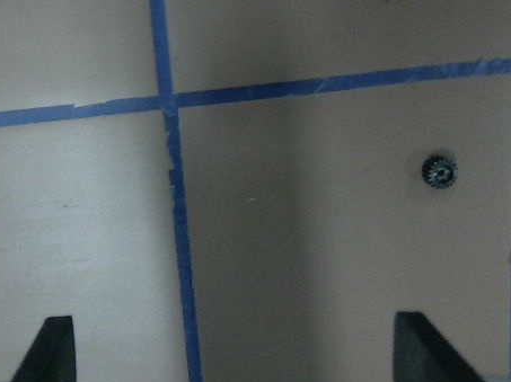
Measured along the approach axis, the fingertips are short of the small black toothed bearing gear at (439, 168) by 20.4 cm.
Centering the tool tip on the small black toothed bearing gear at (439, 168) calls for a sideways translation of 15.7 cm to the right.
